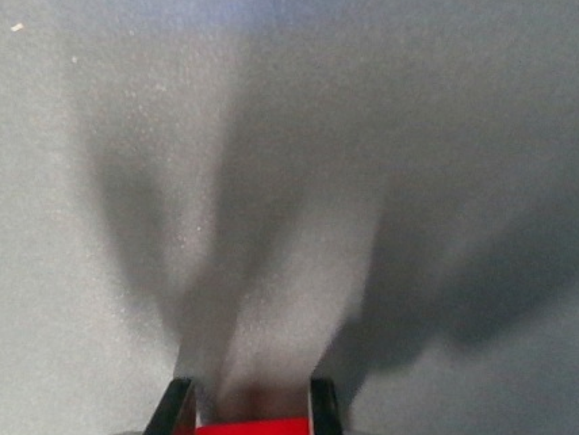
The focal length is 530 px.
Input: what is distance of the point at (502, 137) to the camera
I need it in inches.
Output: 4.7 inches or so.
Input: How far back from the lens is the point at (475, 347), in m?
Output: That's 0.144 meters.
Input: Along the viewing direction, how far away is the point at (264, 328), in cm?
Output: Maybe 14.2 centimeters.
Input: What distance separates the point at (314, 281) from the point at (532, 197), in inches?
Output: Approximately 2.2 inches.
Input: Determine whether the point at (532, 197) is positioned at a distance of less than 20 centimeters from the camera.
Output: Yes.
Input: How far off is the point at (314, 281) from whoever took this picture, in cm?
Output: Approximately 13.5 centimeters.
